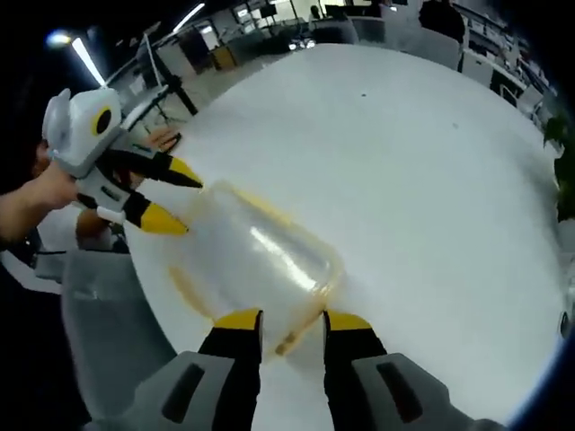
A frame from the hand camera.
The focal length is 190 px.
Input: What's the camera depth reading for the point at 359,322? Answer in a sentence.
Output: The point at 359,322 appears at a camera distance of 8.4 cm.
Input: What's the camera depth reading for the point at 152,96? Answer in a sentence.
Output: The point at 152,96 appears at a camera distance of 42.9 cm.
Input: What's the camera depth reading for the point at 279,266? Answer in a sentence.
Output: The point at 279,266 appears at a camera distance of 21.8 cm.
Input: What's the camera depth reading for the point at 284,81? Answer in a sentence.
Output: The point at 284,81 appears at a camera distance of 45.9 cm.
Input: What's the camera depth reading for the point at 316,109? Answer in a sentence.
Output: The point at 316,109 appears at a camera distance of 34.1 cm.
